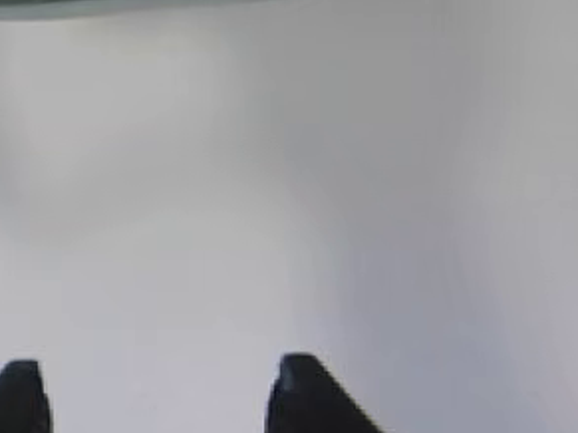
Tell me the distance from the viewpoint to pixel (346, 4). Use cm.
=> About 27.3 cm.
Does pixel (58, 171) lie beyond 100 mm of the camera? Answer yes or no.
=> Yes.
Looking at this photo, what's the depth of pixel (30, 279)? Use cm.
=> About 28.0 cm.
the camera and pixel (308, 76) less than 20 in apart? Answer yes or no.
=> Yes.
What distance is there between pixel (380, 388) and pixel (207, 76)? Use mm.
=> About 101 mm.
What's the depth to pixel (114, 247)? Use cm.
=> About 28.0 cm.
